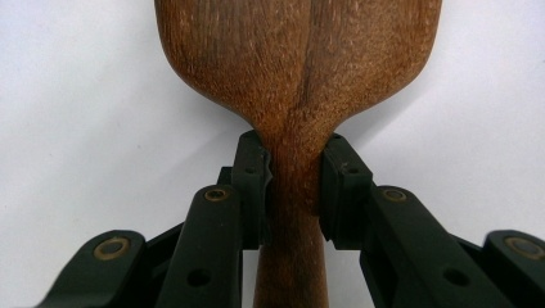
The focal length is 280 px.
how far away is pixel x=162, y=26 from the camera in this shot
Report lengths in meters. Pixel x=162, y=26 sits about 0.072 m away.
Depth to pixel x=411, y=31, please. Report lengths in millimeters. I'd estimate 69 mm.
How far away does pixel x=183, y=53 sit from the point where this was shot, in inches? 2.8 in or so.
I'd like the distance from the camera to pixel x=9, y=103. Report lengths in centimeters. I'd say 11.6 cm.
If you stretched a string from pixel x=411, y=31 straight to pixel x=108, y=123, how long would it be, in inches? I get 4.5 in.
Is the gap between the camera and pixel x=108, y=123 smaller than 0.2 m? yes
